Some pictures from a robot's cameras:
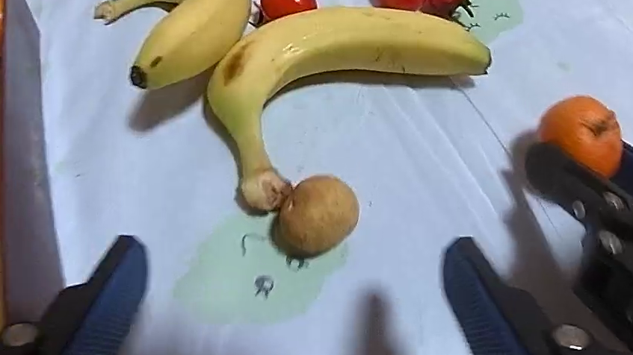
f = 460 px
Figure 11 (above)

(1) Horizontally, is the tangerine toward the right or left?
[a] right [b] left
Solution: a
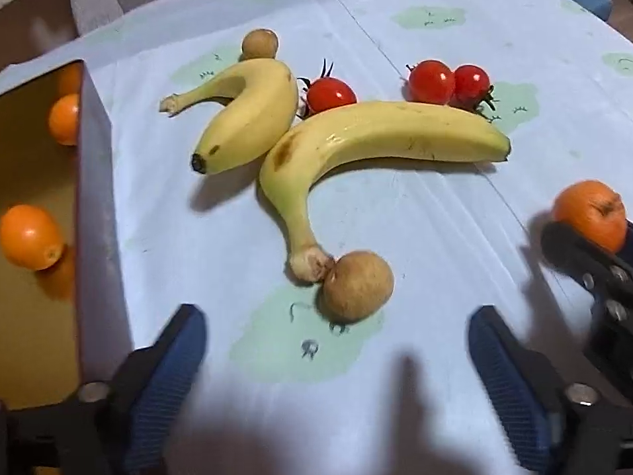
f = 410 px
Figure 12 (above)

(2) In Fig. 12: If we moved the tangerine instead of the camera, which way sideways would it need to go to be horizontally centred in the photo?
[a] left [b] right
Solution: a
